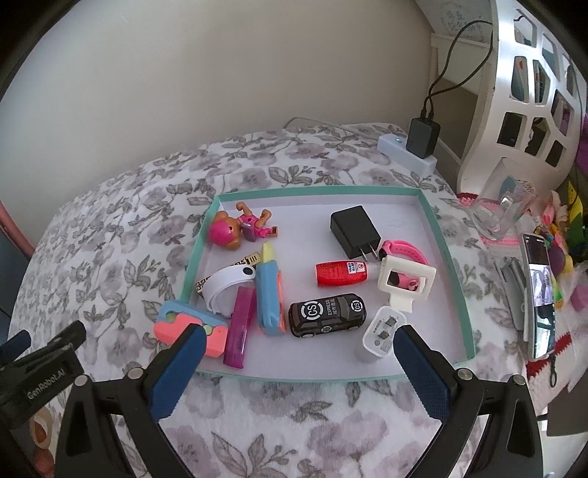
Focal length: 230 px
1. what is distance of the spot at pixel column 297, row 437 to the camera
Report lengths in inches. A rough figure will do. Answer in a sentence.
I'd estimate 6 inches.
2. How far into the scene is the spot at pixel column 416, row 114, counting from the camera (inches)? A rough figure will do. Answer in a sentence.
I'd say 18 inches.
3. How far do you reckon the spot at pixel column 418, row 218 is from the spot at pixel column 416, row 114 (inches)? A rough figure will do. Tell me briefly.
Best guess: 16 inches.
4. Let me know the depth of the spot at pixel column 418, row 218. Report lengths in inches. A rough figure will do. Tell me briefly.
Close to 11 inches.
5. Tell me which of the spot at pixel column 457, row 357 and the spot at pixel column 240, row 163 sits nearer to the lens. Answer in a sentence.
The closer one is the spot at pixel column 457, row 357.
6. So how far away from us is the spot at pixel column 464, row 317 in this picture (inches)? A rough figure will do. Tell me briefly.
Approximately 7 inches.
